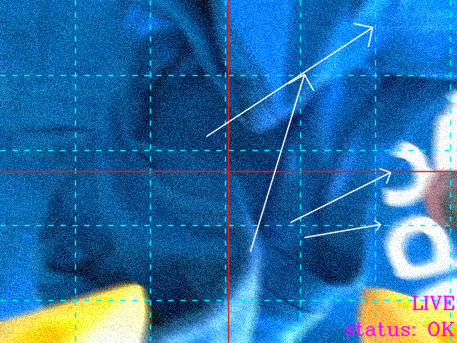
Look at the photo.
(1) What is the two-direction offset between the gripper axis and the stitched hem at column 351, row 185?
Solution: Right 4.2 centimeters, up 1.4 centimeters
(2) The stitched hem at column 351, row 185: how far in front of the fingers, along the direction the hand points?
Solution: Approx. 5.2 centimeters
